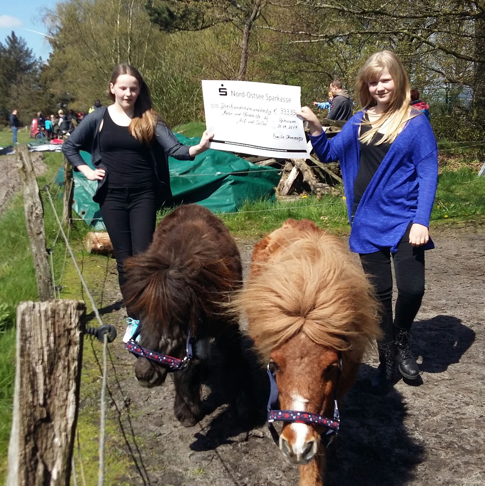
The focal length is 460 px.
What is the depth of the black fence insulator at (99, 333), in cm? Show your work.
Endpoints: (85, 332), (117, 332)
Real size ≈ 14.7 cm
Size in pixels = 117 − 85 = 32 px
Depth = focal length × real size ÷ size in pixels = 460 × 14.7 ÷ 32 = 211.3 cm
